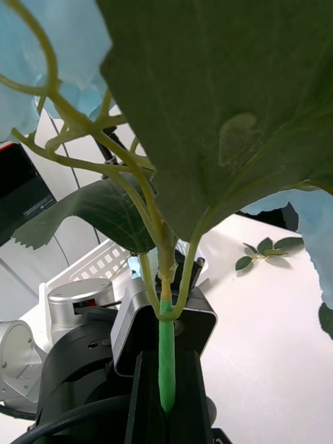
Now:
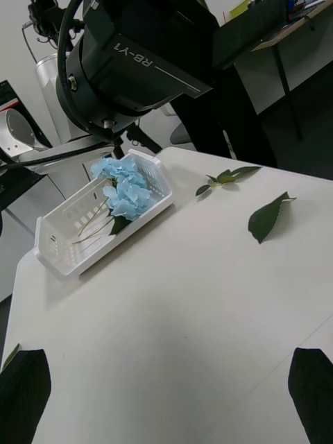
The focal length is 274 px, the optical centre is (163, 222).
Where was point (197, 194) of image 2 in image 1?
[237, 268]
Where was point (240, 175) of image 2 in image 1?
[286, 248]
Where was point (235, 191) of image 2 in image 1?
[285, 268]
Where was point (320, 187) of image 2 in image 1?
out of view
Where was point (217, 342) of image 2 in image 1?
out of view
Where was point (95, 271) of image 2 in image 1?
hidden
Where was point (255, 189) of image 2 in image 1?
[312, 268]
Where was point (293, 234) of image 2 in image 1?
out of view
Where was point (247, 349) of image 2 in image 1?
out of view
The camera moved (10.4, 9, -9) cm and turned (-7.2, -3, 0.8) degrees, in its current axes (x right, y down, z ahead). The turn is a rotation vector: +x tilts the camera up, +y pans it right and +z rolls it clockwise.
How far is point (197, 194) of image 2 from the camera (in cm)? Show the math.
In image 1: (237, 268)
Lens distortion: small
Corrected for the turn = (237, 268) rotated by (7.2, 3, -0.8) degrees = (252, 232)
Disparity in x = 252 − 197 = 55 px
Pixels from centre = 252 − 163 = 89 px
Depth = (focal length × move right − pixels from centre × move ahead) / disparity = (274 × 10.4 − 89 × (-9)) / 55 = (2849.6 − (-801)) / 55 = 3650.6 / 55 = 66.4 cm
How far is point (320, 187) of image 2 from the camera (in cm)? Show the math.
In image 1: out of view, so can't triangulate
Depth ≈ 47.6 cm
